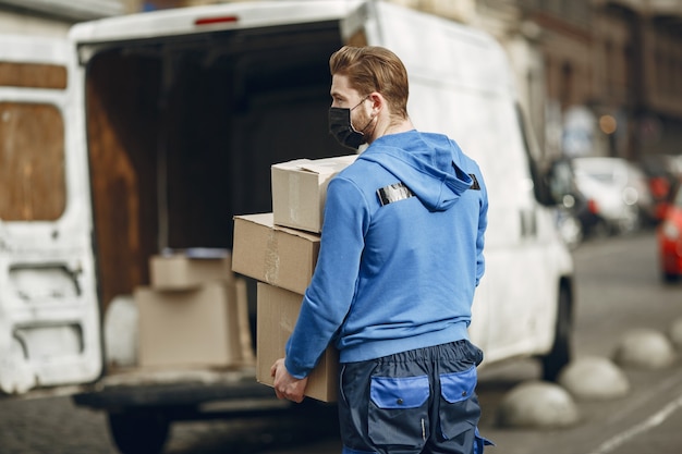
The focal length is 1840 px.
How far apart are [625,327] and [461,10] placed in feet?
88.7

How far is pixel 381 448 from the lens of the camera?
470 centimetres

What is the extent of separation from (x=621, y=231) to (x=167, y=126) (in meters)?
30.0

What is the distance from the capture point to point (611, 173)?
39623 millimetres

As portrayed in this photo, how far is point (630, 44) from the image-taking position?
2988 inches

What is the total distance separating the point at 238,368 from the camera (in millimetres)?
9824

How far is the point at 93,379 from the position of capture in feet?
30.3

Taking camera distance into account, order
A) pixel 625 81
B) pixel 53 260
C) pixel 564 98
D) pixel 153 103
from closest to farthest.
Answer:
pixel 53 260 < pixel 153 103 < pixel 564 98 < pixel 625 81

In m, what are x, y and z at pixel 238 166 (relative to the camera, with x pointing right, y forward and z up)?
(-0.70, 12.60, 0.42)

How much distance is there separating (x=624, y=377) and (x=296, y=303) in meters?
8.83

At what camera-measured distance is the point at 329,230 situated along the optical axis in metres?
4.69

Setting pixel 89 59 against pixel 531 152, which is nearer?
pixel 89 59

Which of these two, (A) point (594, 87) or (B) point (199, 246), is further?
(A) point (594, 87)

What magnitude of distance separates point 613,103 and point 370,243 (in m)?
66.4

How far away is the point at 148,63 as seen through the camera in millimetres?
10895

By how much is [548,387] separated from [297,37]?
2694 mm

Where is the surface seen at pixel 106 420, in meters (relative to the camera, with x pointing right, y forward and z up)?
(-1.58, 12.43, -1.31)

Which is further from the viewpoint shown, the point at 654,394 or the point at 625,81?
the point at 625,81

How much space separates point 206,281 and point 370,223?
231 inches

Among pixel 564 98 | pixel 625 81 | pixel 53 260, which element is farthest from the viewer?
pixel 625 81

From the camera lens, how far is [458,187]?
16.3 ft

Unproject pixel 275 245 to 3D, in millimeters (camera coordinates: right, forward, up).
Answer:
(-188, 5258, -53)

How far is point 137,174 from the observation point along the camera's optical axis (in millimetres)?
10731
